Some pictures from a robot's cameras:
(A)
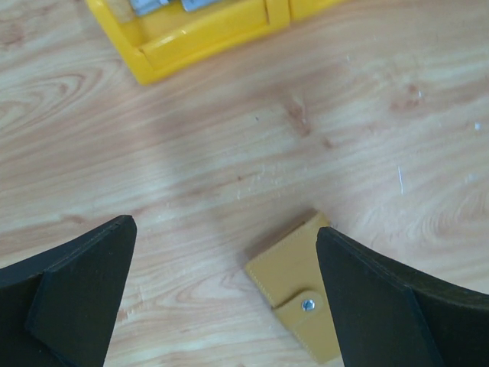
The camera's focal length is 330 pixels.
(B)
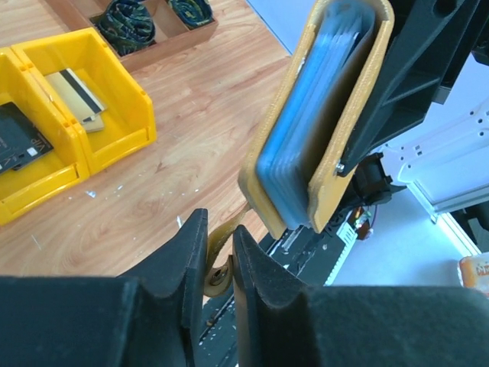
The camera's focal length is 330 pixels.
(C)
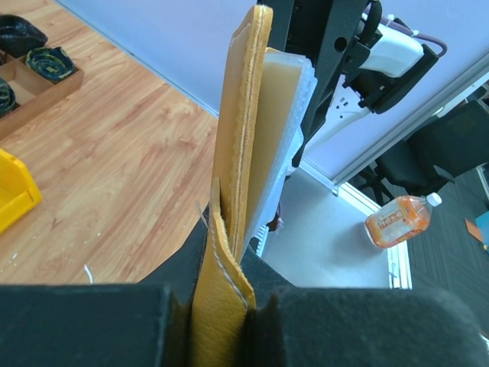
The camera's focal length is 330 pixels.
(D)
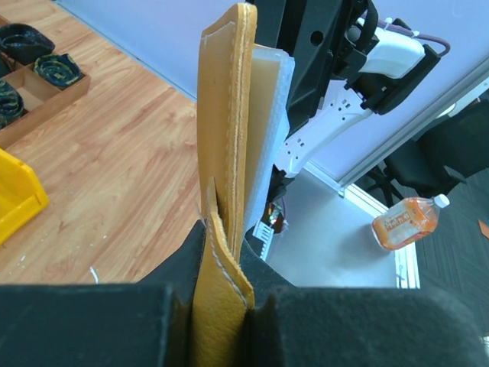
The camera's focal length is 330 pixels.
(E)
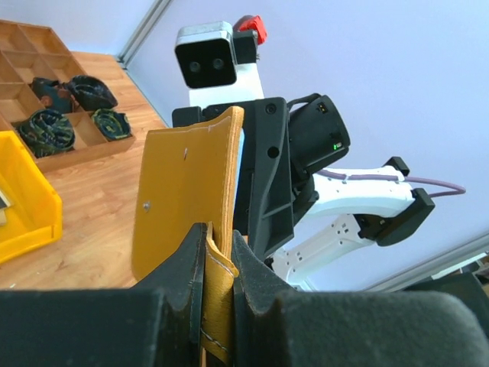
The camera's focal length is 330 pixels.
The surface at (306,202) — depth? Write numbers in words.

Thirty-eight centimetres.

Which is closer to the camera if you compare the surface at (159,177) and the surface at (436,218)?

The surface at (159,177).

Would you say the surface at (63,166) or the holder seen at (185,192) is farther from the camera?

The surface at (63,166).

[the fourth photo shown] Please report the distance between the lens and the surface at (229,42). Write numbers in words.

Nine centimetres.

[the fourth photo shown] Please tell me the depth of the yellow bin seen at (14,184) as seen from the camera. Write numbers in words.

Forty-nine centimetres.

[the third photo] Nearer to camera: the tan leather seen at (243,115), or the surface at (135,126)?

The tan leather seen at (243,115).

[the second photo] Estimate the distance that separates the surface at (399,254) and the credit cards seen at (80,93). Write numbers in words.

Seventy-four centimetres.

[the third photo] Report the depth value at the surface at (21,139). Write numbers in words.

Fifty-six centimetres.

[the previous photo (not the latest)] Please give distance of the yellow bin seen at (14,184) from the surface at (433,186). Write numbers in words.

Two hundred fifty-seven centimetres.

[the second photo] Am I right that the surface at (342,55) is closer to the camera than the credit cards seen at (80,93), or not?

Yep.

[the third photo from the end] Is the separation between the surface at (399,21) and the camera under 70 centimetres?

Yep.

